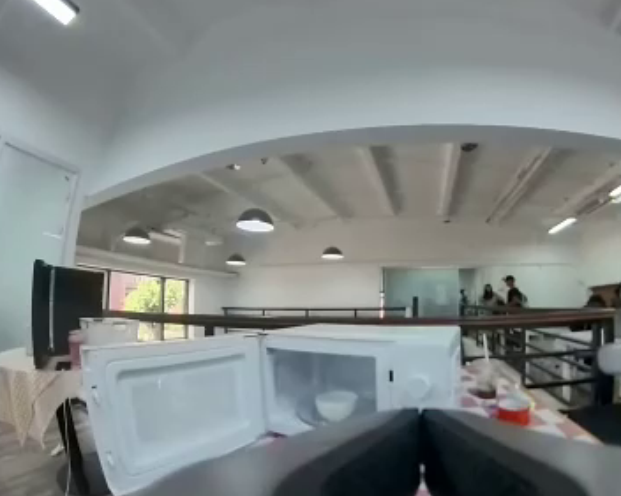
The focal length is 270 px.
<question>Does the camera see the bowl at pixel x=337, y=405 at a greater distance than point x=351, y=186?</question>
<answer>No.</answer>
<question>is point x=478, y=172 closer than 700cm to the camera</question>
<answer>Yes.</answer>
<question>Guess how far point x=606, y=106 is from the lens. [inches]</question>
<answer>37.2in.</answer>
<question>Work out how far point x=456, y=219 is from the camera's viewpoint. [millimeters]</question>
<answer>4902mm.</answer>
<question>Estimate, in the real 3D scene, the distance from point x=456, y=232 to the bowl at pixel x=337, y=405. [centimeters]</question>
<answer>523.4cm.</answer>
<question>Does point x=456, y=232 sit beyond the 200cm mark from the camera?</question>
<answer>Yes.</answer>
